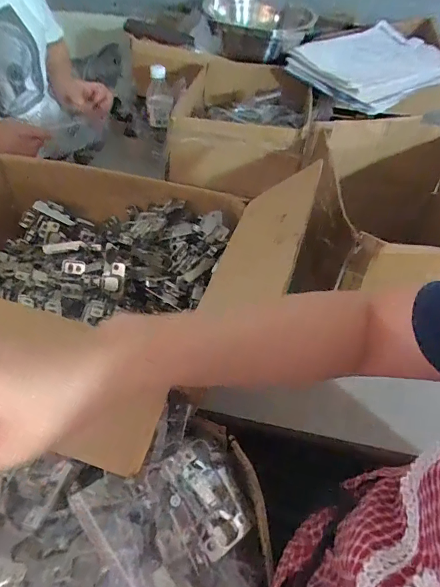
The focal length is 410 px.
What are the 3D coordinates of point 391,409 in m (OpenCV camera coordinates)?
(0.244, 0.165, 0.586)

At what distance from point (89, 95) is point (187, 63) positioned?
248 millimetres

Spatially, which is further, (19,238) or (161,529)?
(19,238)

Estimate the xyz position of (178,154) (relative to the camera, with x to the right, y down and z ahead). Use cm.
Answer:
(-8.0, -26.8, 79.6)

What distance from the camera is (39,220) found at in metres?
0.764

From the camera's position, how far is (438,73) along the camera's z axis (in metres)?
0.901

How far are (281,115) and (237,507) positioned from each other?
2.359 feet

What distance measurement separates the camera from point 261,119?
84.7cm

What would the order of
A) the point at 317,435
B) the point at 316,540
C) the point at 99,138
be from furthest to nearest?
the point at 99,138, the point at 317,435, the point at 316,540

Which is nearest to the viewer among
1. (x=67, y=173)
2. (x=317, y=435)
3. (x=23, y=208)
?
(x=317, y=435)

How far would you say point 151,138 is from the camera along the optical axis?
1106mm

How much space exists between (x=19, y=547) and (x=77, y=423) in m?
0.249

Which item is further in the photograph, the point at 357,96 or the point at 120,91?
the point at 120,91

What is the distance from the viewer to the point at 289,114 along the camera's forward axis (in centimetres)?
83.2

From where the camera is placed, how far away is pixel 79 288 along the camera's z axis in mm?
613

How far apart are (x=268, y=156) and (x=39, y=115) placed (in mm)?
600

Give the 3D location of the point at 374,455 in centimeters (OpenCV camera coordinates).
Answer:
(21.3, 22.4, 56.9)

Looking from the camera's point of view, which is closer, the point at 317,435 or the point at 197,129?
the point at 317,435

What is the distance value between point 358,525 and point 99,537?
22.9 centimetres

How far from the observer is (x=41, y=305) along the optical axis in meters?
0.567

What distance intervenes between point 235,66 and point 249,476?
928mm

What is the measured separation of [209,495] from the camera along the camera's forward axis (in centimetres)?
44.4

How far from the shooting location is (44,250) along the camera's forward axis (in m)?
0.727
